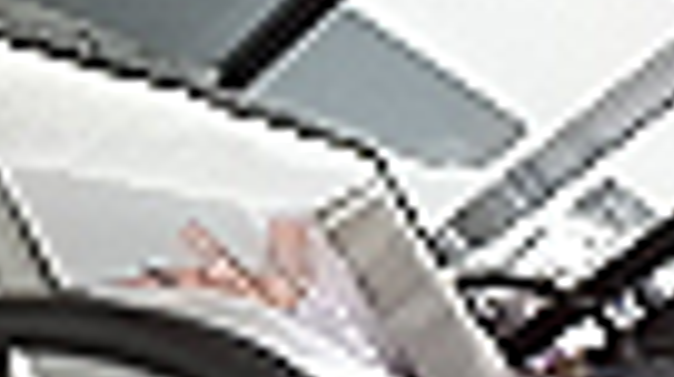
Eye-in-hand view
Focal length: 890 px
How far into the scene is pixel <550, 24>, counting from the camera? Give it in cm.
about 127.7cm
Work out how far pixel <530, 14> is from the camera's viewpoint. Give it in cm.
about 121.0cm
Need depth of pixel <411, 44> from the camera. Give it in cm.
about 102.6cm
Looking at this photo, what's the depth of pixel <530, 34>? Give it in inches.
about 50.1in
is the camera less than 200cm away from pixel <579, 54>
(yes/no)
yes
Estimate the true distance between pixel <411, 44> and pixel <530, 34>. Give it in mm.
about 307mm
